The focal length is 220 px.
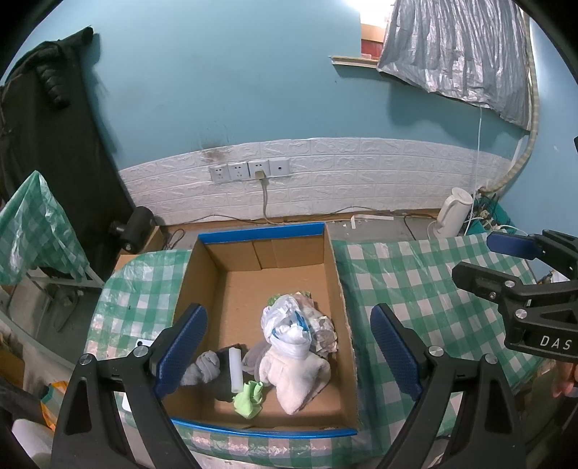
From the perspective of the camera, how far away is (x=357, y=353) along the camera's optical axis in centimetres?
30.3

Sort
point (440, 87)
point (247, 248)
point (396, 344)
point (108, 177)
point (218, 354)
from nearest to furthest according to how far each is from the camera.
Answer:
point (396, 344)
point (218, 354)
point (247, 248)
point (440, 87)
point (108, 177)

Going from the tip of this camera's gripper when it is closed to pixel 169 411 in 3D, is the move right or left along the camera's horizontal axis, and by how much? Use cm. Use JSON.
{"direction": "left", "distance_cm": 14.8}

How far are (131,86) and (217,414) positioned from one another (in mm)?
1046

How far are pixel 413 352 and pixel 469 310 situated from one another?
0.441 m

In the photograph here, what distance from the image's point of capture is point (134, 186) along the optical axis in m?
0.890

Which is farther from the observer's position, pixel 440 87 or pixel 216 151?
pixel 216 151

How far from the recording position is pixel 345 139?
0.769 meters

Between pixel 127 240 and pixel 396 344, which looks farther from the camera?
pixel 127 240

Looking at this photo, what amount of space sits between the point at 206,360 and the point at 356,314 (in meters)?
0.247

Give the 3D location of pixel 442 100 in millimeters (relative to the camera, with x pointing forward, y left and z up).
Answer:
(582, -621, 574)

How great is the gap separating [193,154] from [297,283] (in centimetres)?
71.8

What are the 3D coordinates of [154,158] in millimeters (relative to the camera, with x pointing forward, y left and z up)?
(797, 583, 375)

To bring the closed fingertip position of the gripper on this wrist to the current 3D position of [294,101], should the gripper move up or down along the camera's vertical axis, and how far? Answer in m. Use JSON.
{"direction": "up", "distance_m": 0.533}

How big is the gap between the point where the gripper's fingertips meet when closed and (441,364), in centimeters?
9.3

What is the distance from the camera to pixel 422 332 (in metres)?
0.322

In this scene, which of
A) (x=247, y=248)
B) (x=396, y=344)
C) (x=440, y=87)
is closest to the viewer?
(x=396, y=344)

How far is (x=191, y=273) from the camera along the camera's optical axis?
0.333 meters

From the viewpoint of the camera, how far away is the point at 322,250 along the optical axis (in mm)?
406

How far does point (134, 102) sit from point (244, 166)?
56.6 cm

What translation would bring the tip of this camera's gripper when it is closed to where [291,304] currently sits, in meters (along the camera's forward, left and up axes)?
(0.173, -0.006, -0.052)

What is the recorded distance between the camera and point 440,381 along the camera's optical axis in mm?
51

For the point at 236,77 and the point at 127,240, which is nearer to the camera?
the point at 236,77

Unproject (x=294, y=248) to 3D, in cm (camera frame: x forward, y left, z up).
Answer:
(39.6, -1.4, -0.9)

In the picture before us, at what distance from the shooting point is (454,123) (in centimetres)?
64.2

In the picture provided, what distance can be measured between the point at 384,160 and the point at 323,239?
66.0cm

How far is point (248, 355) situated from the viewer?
294 millimetres
